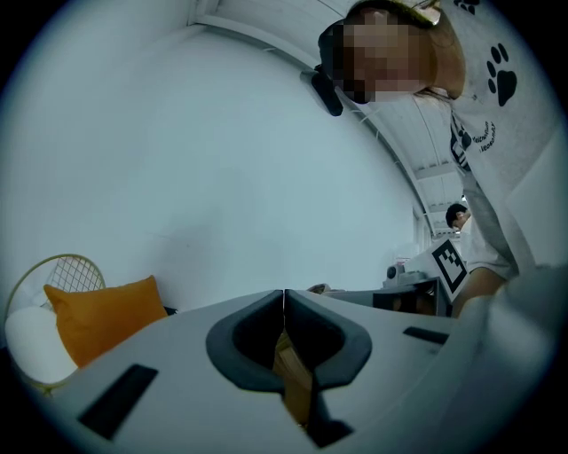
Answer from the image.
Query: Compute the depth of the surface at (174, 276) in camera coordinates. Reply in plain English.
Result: The surface at (174, 276) has a depth from the camera of 43.7cm.
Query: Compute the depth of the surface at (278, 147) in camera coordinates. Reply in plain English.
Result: The surface at (278, 147) has a depth from the camera of 73.8cm.
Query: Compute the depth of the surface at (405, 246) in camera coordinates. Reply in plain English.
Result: The surface at (405, 246) has a depth from the camera of 157.9cm.
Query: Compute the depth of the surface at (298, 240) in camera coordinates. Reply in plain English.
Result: The surface at (298, 240) has a depth from the camera of 73.5cm.
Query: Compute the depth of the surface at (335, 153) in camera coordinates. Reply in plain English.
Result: The surface at (335, 153) has a depth from the camera of 98.6cm.
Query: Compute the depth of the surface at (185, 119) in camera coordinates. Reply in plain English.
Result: The surface at (185, 119) has a depth from the camera of 48.7cm.
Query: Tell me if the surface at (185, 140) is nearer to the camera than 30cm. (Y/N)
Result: N
